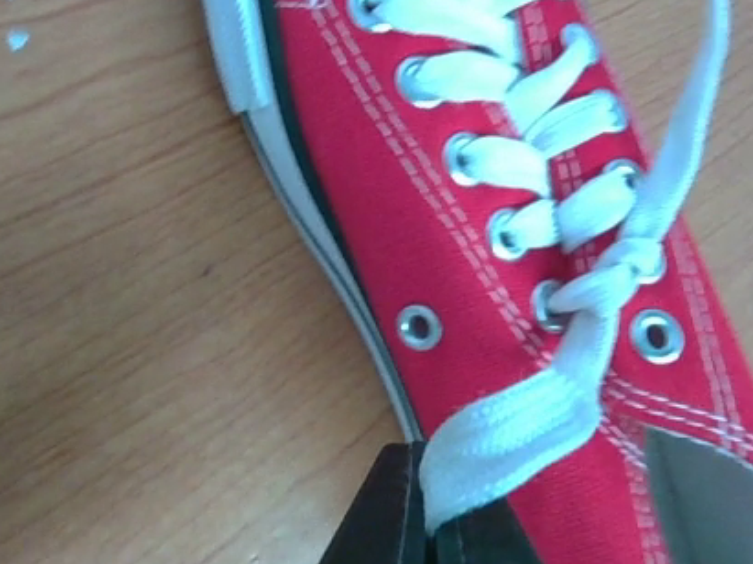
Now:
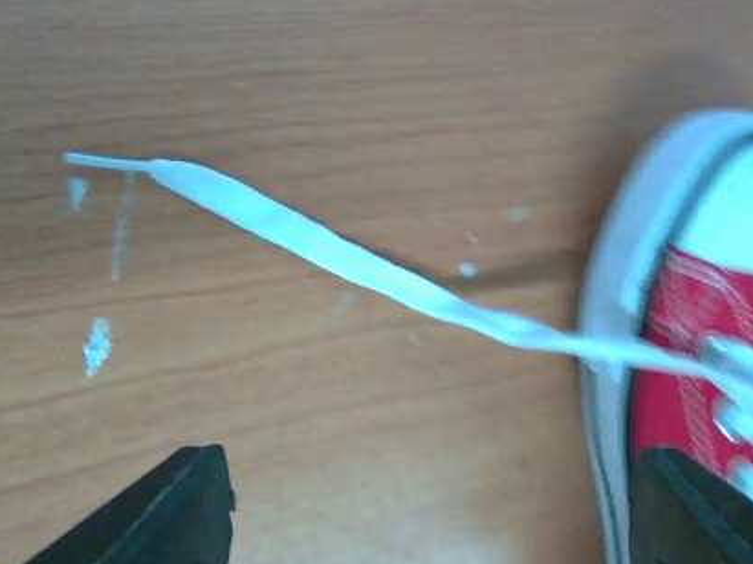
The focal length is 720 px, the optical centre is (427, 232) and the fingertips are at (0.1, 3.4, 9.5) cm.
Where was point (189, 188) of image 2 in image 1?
out of view
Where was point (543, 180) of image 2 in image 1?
out of view
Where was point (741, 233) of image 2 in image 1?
out of view
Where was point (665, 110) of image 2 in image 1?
out of view
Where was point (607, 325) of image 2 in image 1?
[231, 34]
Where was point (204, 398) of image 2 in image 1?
out of view
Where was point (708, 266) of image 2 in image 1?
out of view
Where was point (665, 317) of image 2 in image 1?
out of view
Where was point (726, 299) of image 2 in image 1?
out of view
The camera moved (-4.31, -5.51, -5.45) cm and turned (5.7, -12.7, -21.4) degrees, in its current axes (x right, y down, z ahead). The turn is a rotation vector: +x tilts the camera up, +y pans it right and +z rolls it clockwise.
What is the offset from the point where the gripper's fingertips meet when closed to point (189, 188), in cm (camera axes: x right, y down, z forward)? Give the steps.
In image 1: out of view, so can't triangulate
Depth by eye ≈ 18.5 cm
Right of the camera = (x − centre x) × depth ÷ focal length = (189 − 427) × 18.5 ÷ 720 = -6.1 cm
Down from the camera = (y − centre y) × depth ÷ focal length = (188 − 232) × 18.5 ÷ 720 = -1.1 cm
Offset = (right, down, depth) − fingertips = (-6.1, -1.1, 18.5) − (0.1, 3.4, 9.5) = (-6.2, -4.5, 9.0) cm
Is that point where the fingertips would close? no
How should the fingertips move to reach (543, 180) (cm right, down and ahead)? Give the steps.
In image 1: out of view, so can't triangulate
Depth by eye ≈ 22.2 cm
Right of the camera = (x − centre x) × depth ÷ focal length = (543 − 427) × 22.2 ÷ 720 = 3.6 cm
Down from the camera = (y − centre y) × depth ÷ focal length = (180 − 232) × 22.2 ÷ 720 = -1.6 cm
Offset = (right, down, depth) − fingertips = (3.6, -1.6, 22.2) − (0.1, 3.4, 9.5) = (3.5, -5.0, 12.7) cm
Is that point where the fingertips would close? no
